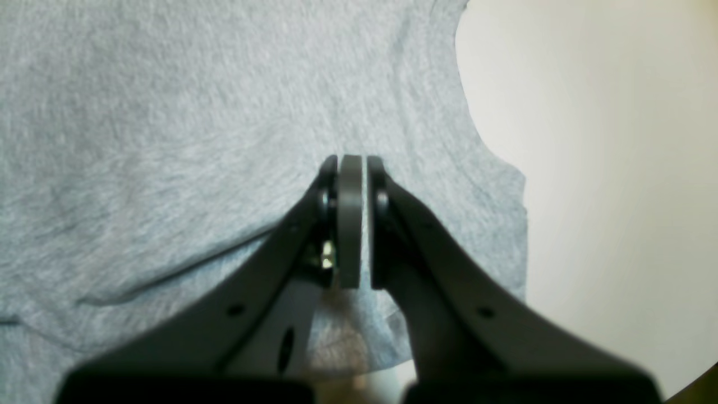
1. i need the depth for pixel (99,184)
15.7 centimetres.
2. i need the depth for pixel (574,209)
18.9 centimetres.
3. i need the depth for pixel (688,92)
22.8 centimetres.
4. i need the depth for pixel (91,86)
16.8 centimetres.
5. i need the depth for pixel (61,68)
16.8 centimetres.
